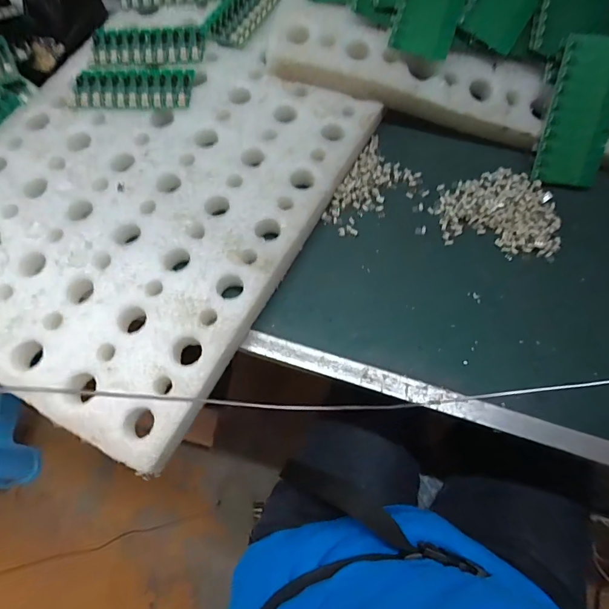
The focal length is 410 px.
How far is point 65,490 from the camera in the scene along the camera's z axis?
1.042 m

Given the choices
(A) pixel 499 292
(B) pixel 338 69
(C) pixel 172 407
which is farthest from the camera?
(B) pixel 338 69

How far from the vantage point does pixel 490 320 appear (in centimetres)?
39.3

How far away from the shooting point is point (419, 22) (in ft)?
1.415

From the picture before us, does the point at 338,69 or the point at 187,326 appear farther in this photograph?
the point at 338,69

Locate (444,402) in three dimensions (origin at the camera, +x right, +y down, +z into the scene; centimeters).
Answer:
(12.5, 8.8, 36.9)

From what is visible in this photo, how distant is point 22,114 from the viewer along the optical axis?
47.0 centimetres

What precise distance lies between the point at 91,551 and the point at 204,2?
1149 mm

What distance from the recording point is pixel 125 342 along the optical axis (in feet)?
1.197

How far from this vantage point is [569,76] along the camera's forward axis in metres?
0.414

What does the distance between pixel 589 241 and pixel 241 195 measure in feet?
1.177

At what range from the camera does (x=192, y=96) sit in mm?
478

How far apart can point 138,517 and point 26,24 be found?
0.999m

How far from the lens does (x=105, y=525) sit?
39.39 inches

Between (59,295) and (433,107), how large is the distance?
1.388ft

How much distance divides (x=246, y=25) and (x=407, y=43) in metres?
0.202

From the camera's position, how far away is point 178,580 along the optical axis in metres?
0.969

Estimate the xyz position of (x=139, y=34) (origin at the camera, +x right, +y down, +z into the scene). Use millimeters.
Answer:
(-204, -333, 510)

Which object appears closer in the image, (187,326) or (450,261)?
(187,326)

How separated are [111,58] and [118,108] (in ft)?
0.261

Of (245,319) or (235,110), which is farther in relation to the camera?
(235,110)

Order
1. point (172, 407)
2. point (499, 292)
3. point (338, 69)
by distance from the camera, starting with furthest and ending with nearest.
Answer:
point (338, 69) > point (499, 292) > point (172, 407)

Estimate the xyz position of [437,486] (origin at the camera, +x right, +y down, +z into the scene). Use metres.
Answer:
(0.189, 0.257, 0.583)
